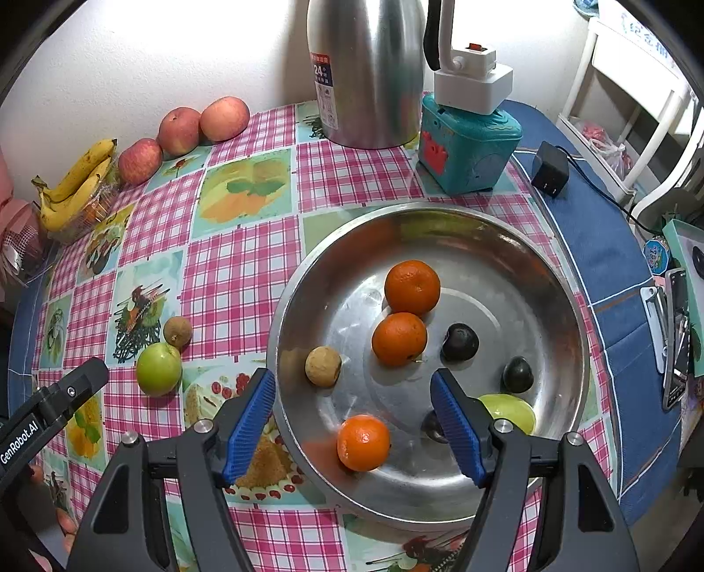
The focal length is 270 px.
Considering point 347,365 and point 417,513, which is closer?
point 417,513

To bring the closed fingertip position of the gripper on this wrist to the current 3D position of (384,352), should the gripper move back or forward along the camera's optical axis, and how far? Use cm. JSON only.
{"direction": "forward", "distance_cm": 3.7}

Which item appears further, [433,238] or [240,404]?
[433,238]

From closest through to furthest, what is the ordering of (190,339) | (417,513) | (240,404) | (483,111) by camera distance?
(240,404) < (417,513) < (483,111) < (190,339)

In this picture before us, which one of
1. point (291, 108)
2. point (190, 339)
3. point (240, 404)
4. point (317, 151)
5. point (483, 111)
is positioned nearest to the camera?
point (240, 404)

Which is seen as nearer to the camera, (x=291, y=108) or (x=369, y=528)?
(x=369, y=528)

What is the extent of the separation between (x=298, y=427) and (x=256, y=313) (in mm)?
100

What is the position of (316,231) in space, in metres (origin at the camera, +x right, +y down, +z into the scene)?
(-0.031, -0.064, 0.234)

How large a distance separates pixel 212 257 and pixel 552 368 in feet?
1.04

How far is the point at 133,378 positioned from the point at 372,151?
0.35m

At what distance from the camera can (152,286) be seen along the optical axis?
0.23m

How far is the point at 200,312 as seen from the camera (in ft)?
0.70

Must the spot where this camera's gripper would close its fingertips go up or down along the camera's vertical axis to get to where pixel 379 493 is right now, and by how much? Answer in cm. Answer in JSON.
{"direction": "down", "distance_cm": 8.7}

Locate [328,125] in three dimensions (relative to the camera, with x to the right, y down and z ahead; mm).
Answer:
(-27, -209, 269)

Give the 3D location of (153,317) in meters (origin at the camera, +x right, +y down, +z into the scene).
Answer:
(-0.195, 0.014, 0.216)

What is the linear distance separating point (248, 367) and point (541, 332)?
23.7 centimetres

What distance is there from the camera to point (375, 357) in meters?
0.19

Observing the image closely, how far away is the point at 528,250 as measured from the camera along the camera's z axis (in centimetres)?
18.1

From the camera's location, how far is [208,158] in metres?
0.30

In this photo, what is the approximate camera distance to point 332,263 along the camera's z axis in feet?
0.64

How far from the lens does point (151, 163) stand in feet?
0.95

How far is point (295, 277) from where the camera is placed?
0.599ft

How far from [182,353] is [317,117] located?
1.131ft

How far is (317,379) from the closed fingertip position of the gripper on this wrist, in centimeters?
5.0

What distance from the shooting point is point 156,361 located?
16.5 centimetres

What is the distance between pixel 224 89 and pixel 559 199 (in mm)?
495

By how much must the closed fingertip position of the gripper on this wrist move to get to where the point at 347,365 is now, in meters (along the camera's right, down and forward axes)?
(-0.003, 0.009, 0.061)
